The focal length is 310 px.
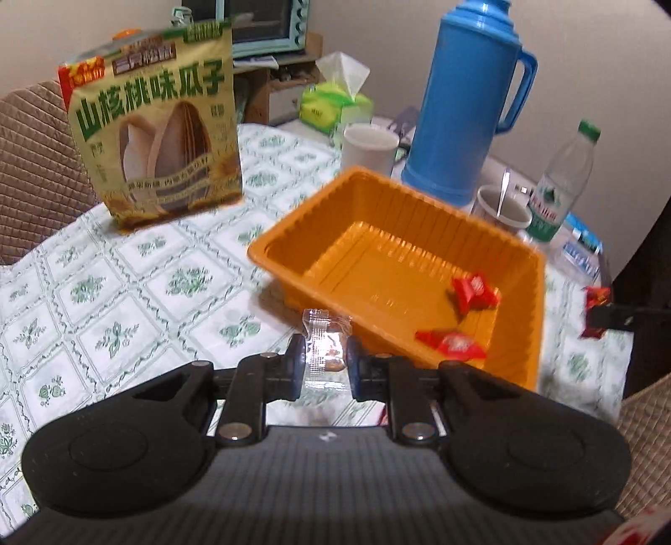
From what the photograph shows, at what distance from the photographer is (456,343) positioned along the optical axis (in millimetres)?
243

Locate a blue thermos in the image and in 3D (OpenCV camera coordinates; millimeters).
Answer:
(461, 97), at (186, -232, 357)

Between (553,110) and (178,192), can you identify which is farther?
(553,110)

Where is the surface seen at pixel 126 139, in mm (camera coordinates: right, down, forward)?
(-218, -137, 270)

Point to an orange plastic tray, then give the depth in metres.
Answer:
(390, 197), 0.378 metres

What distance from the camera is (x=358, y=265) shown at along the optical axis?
1.169ft

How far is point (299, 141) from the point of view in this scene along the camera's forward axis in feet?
1.832

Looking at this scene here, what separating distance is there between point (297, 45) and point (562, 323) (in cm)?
133.0

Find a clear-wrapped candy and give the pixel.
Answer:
(324, 344)

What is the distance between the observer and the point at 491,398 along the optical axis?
0.073m

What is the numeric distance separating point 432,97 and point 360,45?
2.854ft

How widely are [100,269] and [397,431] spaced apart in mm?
386

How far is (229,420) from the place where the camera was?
0.066 meters

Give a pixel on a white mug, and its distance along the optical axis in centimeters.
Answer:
(369, 149), 40.5 centimeters

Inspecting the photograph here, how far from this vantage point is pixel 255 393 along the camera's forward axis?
0.079 metres

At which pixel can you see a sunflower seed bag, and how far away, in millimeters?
(155, 143), 293 millimeters

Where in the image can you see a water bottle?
[562, 185]

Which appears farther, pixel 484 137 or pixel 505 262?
pixel 484 137

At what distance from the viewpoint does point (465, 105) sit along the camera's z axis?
36.4 centimetres

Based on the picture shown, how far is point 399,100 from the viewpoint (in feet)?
3.520

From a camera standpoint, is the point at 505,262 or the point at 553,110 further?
the point at 553,110

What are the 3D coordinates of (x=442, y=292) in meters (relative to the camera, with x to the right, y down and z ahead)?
(0.133, 0.032, 0.342)

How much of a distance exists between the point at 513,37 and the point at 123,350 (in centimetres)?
59.8
